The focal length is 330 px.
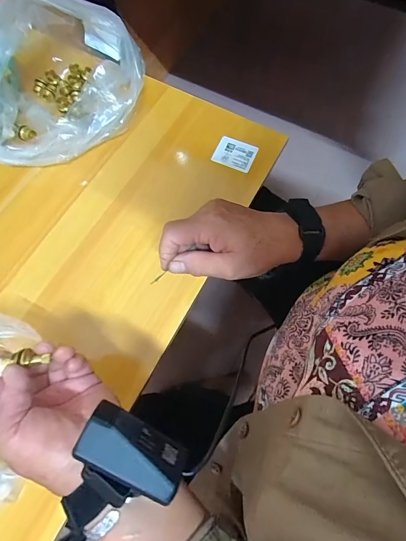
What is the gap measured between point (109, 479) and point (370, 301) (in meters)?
0.201

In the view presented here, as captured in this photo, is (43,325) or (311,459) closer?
(311,459)

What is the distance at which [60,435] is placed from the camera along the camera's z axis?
0.842 ft

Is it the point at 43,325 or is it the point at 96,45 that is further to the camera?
the point at 96,45

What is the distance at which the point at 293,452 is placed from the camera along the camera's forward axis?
0.685 ft

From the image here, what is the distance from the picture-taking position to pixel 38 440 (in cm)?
25.2

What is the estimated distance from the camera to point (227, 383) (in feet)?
2.507

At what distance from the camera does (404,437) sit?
0.167 meters

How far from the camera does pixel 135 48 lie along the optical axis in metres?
0.425

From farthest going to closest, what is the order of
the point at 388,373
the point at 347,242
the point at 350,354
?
the point at 347,242, the point at 350,354, the point at 388,373

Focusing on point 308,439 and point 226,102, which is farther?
point 226,102

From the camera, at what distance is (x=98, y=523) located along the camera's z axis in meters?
0.245

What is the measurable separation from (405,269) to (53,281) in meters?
0.401

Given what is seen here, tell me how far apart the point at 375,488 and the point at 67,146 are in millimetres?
492

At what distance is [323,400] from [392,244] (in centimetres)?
12.4

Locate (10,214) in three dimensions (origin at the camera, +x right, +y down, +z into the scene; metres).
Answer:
(-0.271, -0.084, 0.483)

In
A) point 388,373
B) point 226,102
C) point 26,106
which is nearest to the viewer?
point 388,373

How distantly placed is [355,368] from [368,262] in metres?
0.078

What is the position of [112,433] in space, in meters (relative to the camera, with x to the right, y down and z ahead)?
(-0.055, 0.099, 0.225)

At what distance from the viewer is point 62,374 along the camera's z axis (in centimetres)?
31.8

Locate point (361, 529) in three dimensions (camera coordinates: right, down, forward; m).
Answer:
(0.072, 0.113, 0.157)

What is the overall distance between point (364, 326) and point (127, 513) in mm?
201

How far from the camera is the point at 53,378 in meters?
0.319
